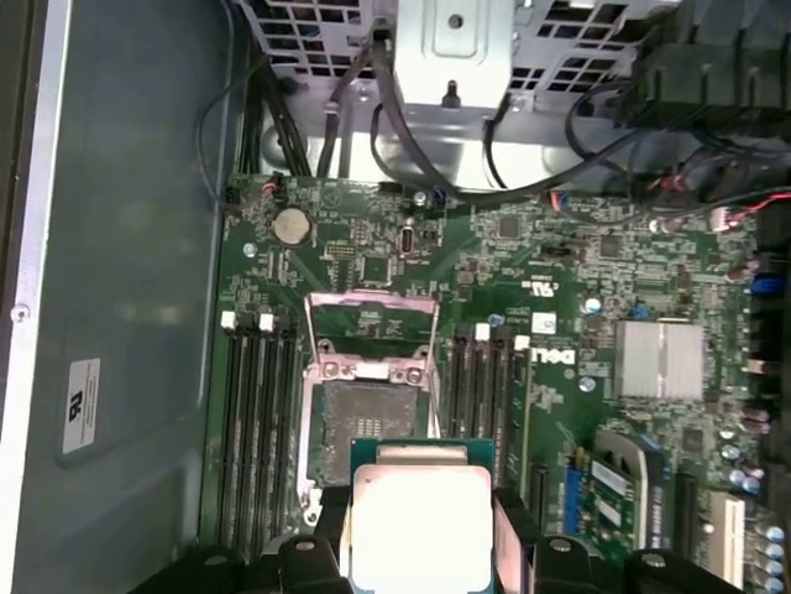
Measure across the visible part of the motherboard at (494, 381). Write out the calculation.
True size ≈ 30.3 cm
Opposite edges: (213, 363), (751, 398)
Size in the image = √((751 − 213)² + (398 − 363)²) = 539 px
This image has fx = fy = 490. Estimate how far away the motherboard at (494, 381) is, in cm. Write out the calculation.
Distance = focal length × true size ÷ size in the image = 490 × 30.3 ÷ 539 = 27.5 cm
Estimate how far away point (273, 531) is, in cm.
26.9
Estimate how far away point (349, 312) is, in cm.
27.7
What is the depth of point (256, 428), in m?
0.272
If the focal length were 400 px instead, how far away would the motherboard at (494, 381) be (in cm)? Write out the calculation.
Distance = focal length × true size ÷ size in the image = 400 × 30.3 ÷ 539 = 22.5 cm
